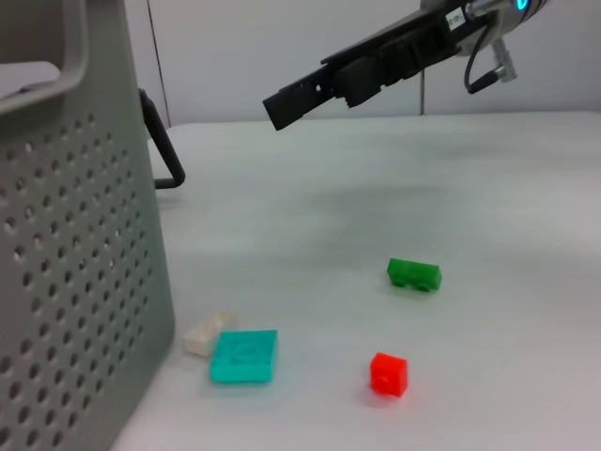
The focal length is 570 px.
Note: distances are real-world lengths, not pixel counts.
Q1. Pixel [531, 67] and pixel [27, 111]: distance?
A1. 69.3cm

Q2. How far is pixel [333, 178] from me, looking through this camera?
A2. 57.9cm

Q3. Depth order question: does pixel [326, 303] come after pixel [27, 111] going away from the camera?
A3. Yes

